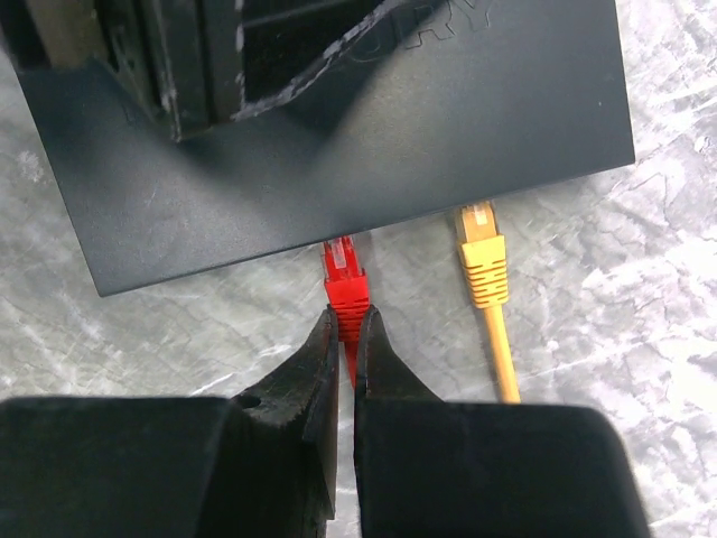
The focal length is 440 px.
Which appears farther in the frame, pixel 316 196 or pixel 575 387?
pixel 575 387

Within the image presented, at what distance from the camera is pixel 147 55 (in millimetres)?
51

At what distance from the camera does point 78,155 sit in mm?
121

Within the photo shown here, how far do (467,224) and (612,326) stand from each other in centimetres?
7.0

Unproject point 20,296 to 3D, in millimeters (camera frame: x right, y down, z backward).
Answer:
(-120, 10, -151)

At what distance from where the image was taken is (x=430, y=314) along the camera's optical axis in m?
0.16

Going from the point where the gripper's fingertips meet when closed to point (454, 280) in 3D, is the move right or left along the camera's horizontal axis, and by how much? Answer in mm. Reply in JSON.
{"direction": "right", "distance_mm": 36}

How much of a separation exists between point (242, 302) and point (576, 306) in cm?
11.8

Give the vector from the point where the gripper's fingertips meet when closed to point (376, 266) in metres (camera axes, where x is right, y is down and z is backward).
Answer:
(0.009, -0.019, -0.003)

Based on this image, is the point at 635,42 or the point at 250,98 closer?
the point at 250,98

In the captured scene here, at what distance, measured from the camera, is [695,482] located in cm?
17.1

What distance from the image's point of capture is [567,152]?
12.2cm

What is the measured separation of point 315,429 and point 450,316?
3.90 inches

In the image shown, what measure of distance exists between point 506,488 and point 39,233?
0.17 m

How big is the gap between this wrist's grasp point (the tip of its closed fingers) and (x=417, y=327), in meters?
0.02

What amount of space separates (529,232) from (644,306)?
0.05 meters

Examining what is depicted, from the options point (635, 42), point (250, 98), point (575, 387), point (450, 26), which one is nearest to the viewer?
point (250, 98)

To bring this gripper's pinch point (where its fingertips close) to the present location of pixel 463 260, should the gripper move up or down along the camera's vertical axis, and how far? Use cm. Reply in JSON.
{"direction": "up", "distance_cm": 2.0}

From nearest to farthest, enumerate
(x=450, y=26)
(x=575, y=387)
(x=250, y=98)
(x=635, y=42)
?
(x=250, y=98) < (x=450, y=26) < (x=635, y=42) < (x=575, y=387)

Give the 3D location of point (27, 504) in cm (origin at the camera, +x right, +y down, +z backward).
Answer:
(-2.3, 1.6, -3.0)

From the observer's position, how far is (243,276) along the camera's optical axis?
152 millimetres

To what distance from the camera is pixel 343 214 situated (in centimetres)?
12.4

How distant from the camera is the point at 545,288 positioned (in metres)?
0.15

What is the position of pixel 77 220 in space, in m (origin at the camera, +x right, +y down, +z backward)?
(-0.082, -0.013, -0.124)

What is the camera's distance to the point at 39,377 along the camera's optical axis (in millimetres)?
157

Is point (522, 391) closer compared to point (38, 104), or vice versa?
point (38, 104)

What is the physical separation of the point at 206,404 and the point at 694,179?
0.571ft
